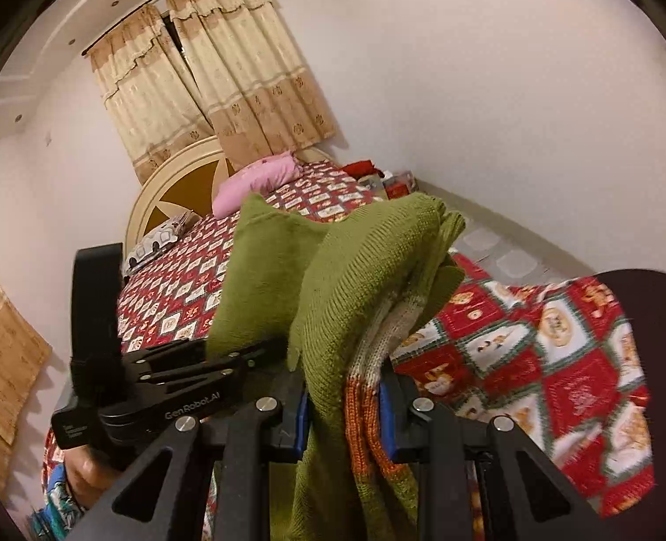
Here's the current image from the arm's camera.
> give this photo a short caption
gripper holding green knitwear by a bed
> Measure the pink pillow at (255, 182) to the headboard at (172, 191), straight line. Report lengths in centimeters. Round it. Answer in JSON.
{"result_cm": 85}
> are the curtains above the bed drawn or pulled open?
they're mostly drawn, with a small dark gap near the top.
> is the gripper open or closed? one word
closed
